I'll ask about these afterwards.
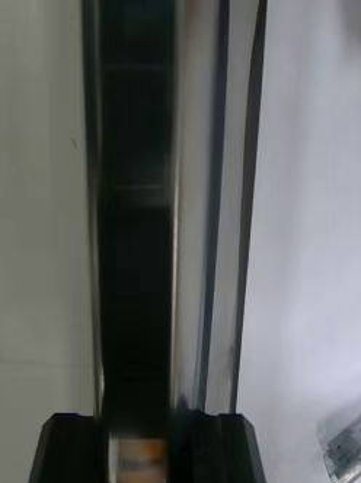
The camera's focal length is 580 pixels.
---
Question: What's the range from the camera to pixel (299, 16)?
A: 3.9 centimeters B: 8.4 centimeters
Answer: B: 8.4 centimeters

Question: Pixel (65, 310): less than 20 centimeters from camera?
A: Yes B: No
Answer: A: Yes

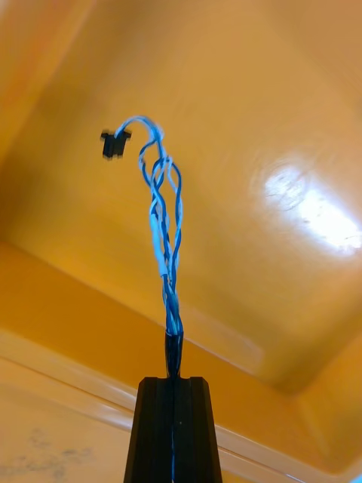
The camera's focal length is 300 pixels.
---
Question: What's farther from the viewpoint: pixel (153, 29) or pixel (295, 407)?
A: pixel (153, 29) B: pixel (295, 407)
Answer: B: pixel (295, 407)

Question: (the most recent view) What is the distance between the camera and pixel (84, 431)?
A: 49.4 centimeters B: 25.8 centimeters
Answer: B: 25.8 centimeters

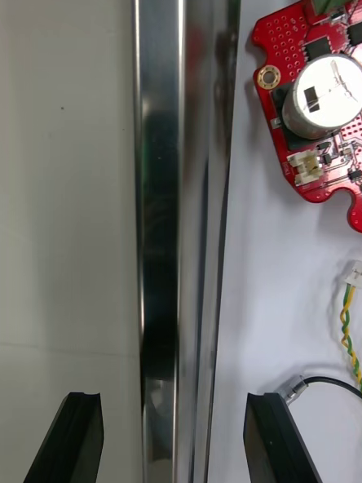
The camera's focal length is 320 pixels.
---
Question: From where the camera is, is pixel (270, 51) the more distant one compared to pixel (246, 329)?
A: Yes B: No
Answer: B: No

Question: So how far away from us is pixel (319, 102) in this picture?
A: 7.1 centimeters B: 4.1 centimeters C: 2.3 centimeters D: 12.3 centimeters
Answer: A: 7.1 centimeters

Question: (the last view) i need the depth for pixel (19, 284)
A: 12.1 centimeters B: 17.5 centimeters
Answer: A: 12.1 centimeters

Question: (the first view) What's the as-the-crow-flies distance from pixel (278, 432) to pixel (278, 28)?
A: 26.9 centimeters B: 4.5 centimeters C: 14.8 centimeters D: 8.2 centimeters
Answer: D: 8.2 centimeters

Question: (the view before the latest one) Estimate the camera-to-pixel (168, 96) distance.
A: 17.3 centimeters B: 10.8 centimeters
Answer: A: 17.3 centimeters

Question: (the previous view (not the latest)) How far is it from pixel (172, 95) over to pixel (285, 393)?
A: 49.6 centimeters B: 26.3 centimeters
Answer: B: 26.3 centimeters

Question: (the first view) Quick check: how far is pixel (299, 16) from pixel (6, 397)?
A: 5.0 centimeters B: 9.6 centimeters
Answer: B: 9.6 centimeters

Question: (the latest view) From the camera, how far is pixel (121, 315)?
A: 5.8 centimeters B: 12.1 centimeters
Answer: B: 12.1 centimeters

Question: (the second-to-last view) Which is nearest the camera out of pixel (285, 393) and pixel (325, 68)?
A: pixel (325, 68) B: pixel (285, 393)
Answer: A: pixel (325, 68)

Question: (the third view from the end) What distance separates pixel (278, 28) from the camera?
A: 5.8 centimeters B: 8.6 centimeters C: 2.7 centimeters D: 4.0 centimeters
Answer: B: 8.6 centimeters

